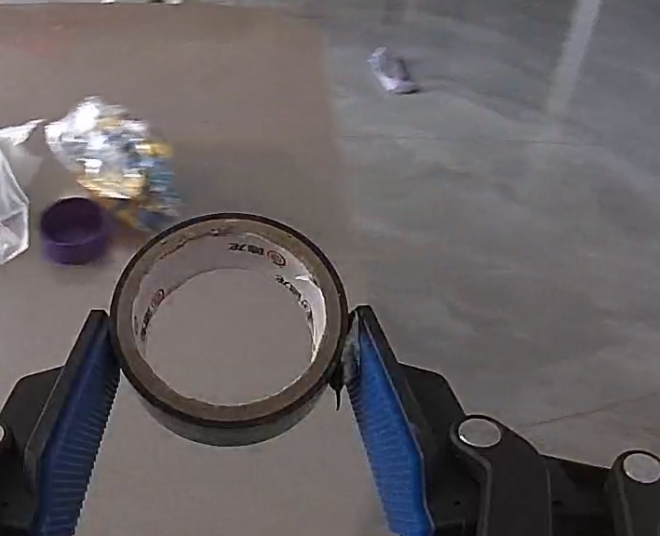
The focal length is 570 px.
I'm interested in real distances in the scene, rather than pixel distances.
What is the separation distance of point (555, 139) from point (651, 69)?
1.041 m

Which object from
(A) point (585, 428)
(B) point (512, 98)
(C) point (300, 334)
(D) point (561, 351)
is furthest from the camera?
(B) point (512, 98)

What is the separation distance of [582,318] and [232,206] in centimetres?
78.4

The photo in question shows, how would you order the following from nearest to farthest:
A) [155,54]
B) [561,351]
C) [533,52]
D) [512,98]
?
[155,54], [561,351], [512,98], [533,52]

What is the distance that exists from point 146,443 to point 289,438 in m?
0.071

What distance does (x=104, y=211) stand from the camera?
0.346 meters

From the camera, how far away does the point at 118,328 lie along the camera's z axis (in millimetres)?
109

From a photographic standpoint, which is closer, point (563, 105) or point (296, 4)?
point (563, 105)

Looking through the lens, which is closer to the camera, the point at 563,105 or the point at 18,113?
the point at 18,113

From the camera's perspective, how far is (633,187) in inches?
51.62

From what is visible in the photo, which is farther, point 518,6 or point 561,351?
point 518,6

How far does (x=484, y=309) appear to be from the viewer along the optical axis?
94.8cm

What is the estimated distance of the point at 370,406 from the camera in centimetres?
10.3

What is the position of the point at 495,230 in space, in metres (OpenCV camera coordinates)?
(0.330, -0.067, 1.105)

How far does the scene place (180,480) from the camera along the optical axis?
25.2 cm

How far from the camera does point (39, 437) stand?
0.245 ft

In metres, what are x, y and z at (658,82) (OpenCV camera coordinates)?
(1.329, -0.661, 1.909)

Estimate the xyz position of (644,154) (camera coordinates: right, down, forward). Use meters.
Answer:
(0.921, -0.288, 1.453)

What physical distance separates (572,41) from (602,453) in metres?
1.799

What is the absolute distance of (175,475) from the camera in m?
0.254

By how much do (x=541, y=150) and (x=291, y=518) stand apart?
4.277 ft

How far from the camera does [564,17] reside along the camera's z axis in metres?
2.253

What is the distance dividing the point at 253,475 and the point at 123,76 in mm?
413
